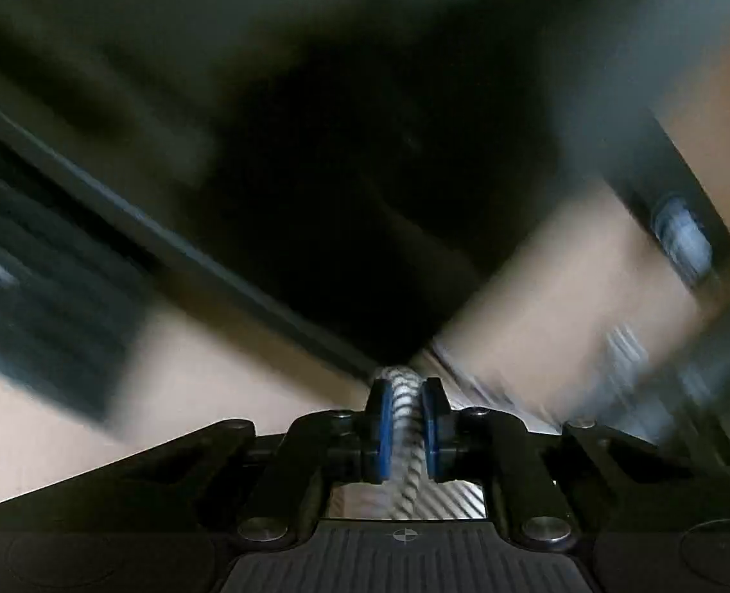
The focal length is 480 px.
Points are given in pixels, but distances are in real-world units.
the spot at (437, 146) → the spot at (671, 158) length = 33.5 cm.
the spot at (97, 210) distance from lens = 25.4 cm.
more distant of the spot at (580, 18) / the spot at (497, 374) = The spot at (497, 374).
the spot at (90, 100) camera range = 22.8 cm.
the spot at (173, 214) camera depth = 26.5 cm.
